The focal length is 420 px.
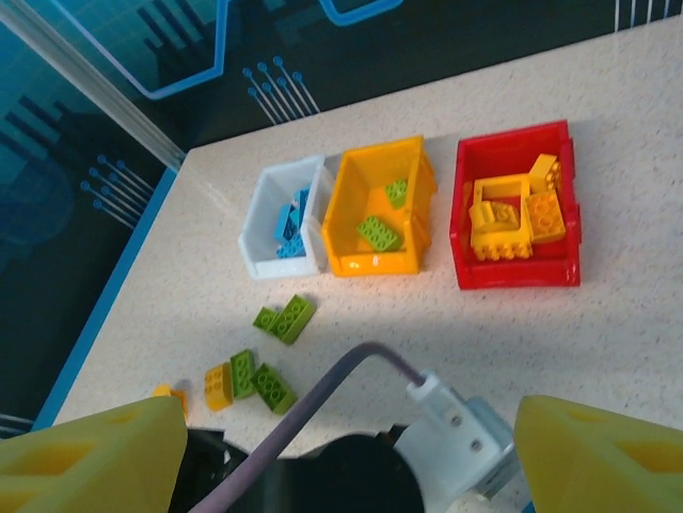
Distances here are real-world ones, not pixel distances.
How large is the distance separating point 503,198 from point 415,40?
325 mm

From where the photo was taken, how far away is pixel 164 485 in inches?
3.33

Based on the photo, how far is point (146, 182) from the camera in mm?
994

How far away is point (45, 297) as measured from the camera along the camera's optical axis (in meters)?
0.79

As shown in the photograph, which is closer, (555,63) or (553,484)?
(553,484)

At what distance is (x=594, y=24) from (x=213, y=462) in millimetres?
714

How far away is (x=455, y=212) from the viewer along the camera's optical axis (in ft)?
1.50

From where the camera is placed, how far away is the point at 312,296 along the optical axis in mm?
594

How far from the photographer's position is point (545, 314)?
43.4 cm

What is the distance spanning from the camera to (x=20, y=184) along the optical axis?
0.77 metres

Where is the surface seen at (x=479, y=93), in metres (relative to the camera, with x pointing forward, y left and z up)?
(0.649, -0.213, 0.261)

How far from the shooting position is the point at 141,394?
0.65 metres

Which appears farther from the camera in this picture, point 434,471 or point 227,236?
point 227,236

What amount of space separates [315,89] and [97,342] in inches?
24.80

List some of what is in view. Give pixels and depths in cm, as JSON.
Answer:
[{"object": "yellow brick", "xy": [219, 385], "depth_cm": 56.2}]

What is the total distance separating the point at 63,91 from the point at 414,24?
2.318 ft

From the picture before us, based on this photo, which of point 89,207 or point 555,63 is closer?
point 555,63

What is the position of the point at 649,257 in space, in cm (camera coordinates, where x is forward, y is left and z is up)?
(41.6, -30.9, 0.4)
